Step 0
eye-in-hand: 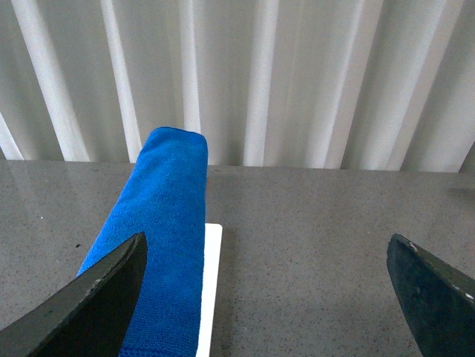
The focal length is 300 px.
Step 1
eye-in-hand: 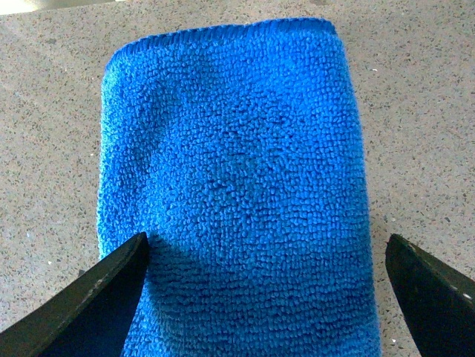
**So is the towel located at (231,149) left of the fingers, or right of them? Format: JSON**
{"value": "left"}

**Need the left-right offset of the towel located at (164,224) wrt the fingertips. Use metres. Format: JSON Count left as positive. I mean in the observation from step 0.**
{"left_m": 0.073}

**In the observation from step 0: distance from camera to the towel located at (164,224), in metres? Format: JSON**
{"value_m": 0.261}

